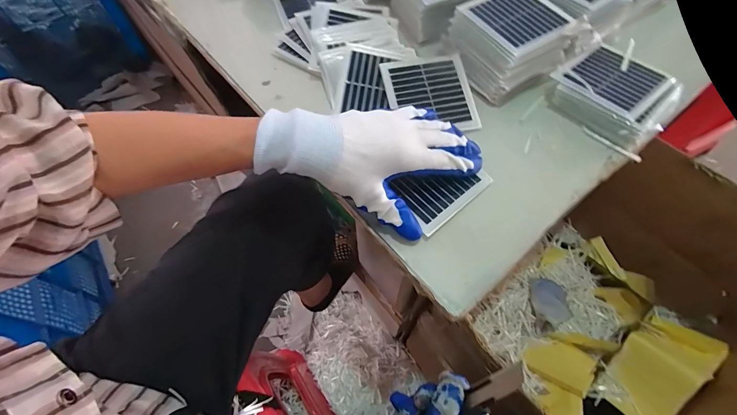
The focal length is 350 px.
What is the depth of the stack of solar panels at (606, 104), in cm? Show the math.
Endpoints: (551, 73), (659, 132)
Real size ≈ 13.6 cm
Apparent size = √((659 - 551)² + (132 - 73)²) = 123 px
Distance = focal length × real size / apparent size = 350 × 13.6 / 123 = 38.7 cm
